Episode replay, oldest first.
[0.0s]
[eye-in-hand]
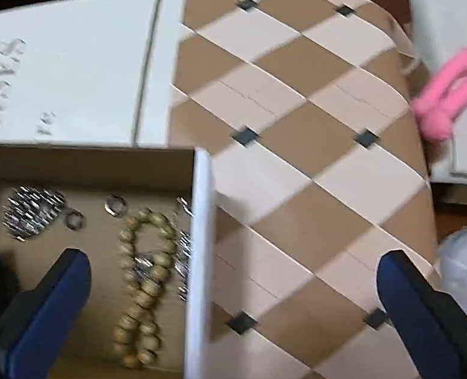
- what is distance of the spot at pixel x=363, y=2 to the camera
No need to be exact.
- 0.28 meters
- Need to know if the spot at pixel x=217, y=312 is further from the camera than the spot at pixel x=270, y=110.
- no
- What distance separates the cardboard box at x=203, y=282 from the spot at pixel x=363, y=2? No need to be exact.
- 0.27 meters
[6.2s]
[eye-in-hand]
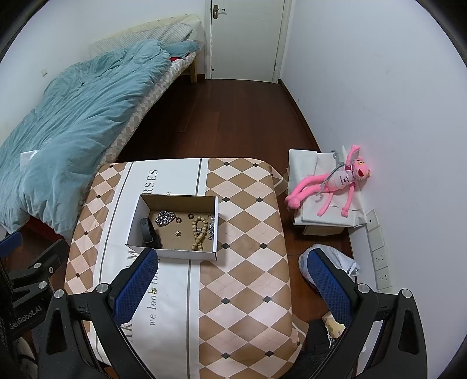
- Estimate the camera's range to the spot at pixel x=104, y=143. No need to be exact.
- 0.50 meters
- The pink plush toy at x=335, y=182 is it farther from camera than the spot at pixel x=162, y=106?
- no
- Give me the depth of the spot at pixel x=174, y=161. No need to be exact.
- 0.51 meters
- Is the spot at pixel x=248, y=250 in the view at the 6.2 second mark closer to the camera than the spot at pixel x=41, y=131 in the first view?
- no
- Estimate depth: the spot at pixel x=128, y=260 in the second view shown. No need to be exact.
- 0.34 meters
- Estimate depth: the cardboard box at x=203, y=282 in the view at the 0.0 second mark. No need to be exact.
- 0.15 meters
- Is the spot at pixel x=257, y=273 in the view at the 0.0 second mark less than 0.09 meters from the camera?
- no
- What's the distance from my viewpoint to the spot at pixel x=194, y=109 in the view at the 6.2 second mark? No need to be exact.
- 1.48 meters
